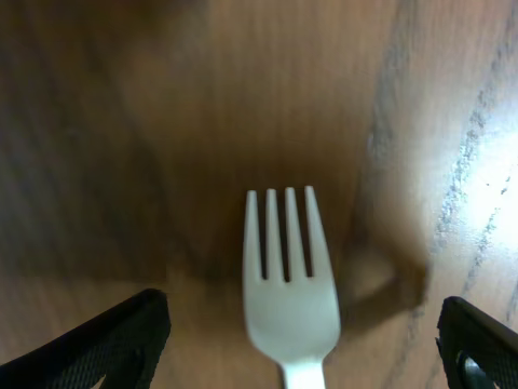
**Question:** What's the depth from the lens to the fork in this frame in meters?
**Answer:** The camera is 0.100 m from the fork.

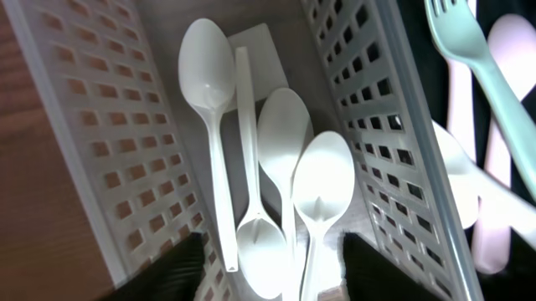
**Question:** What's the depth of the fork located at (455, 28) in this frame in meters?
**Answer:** The camera is 0.152 m from the fork located at (455, 28).

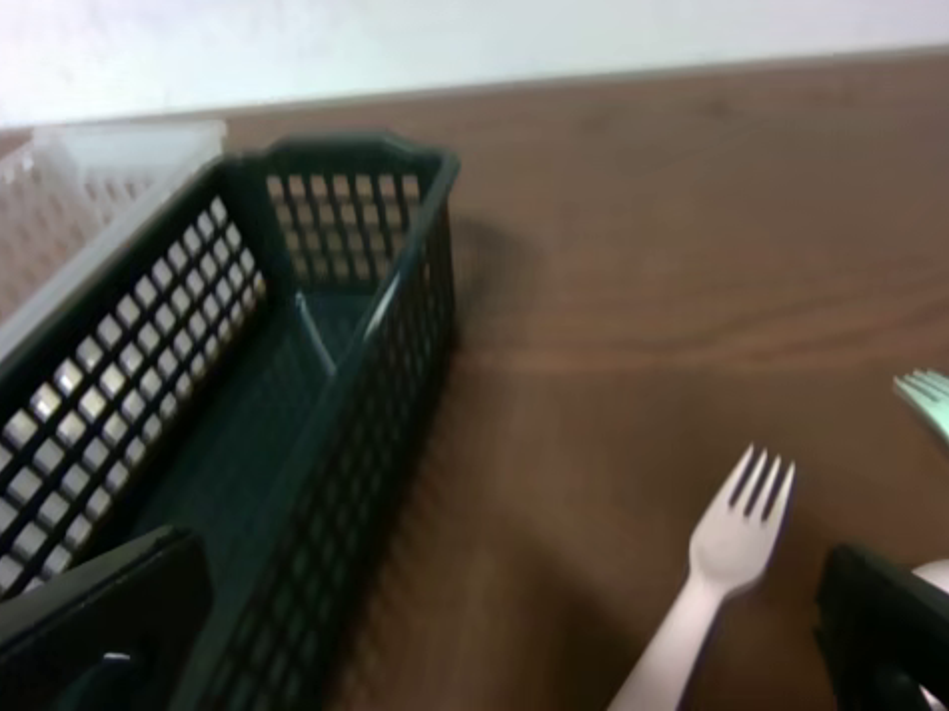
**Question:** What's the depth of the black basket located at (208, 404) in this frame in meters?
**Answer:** The camera is 0.308 m from the black basket.

